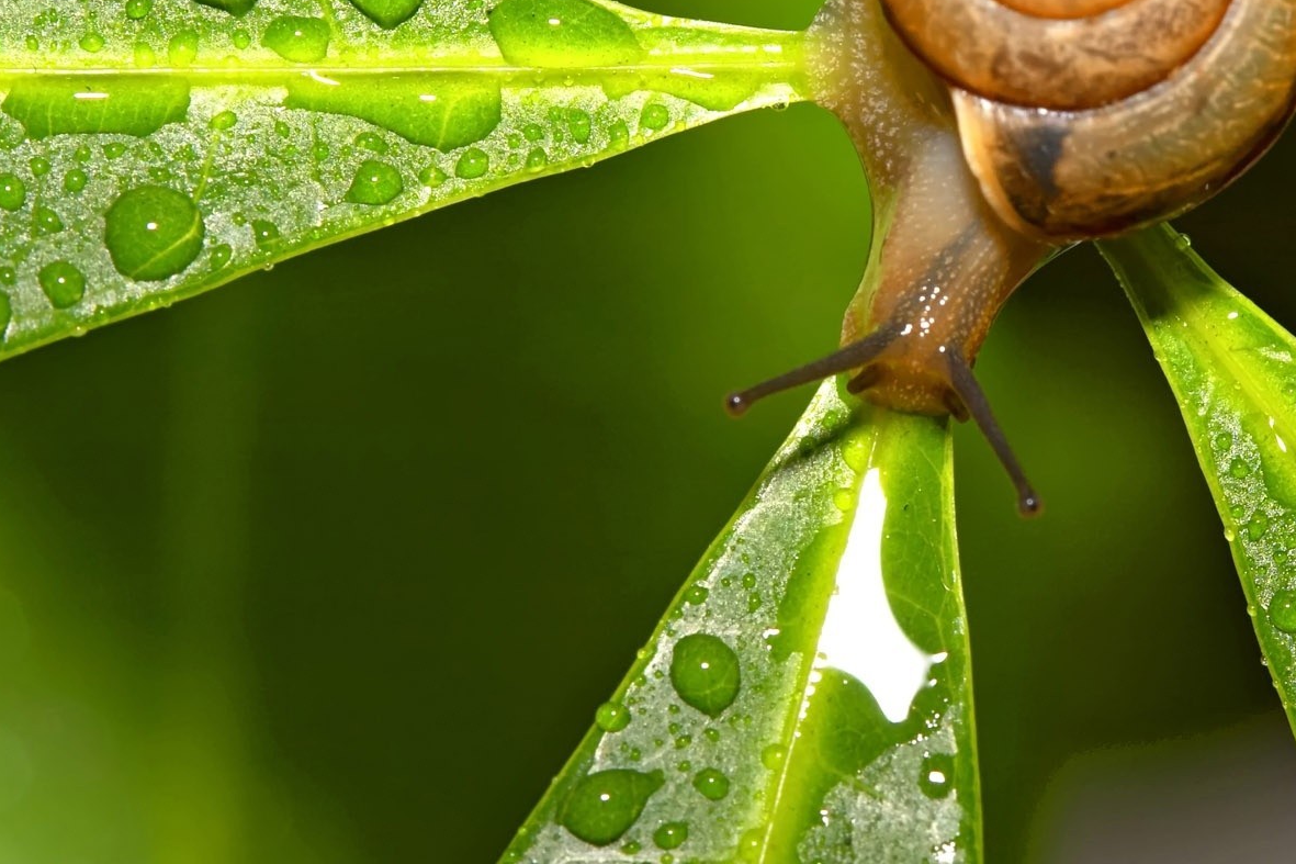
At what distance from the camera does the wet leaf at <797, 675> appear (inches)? 2.9
